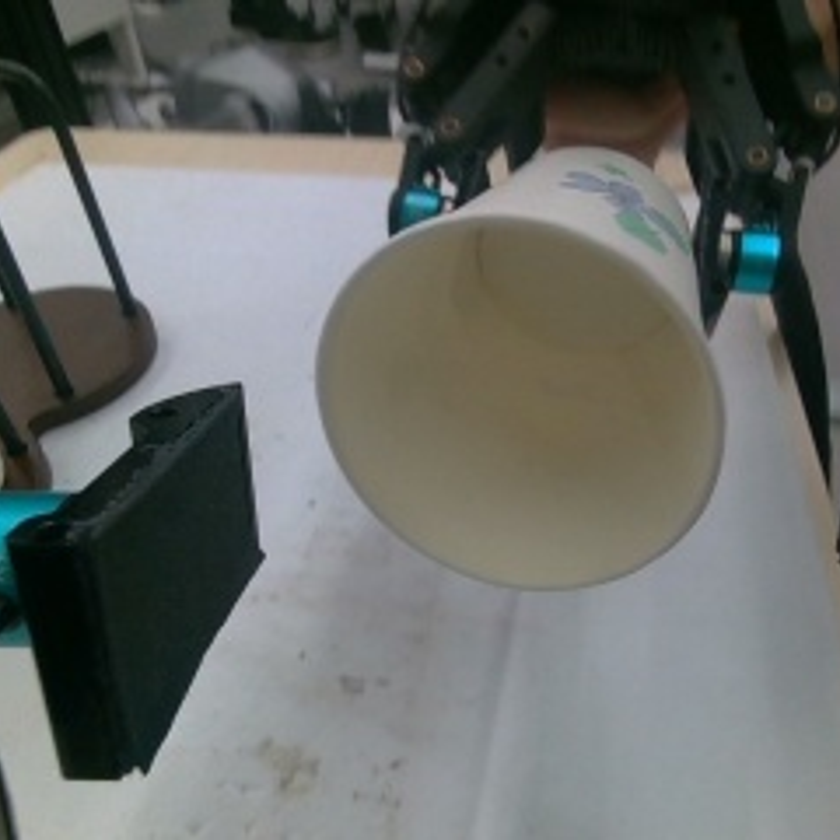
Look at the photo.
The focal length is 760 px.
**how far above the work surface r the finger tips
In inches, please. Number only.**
5.8

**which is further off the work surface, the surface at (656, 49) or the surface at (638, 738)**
surface at (656, 49)

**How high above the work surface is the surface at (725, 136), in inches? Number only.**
6.3

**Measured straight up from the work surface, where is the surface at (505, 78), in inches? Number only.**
6.5

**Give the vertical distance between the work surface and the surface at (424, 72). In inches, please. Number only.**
6.4

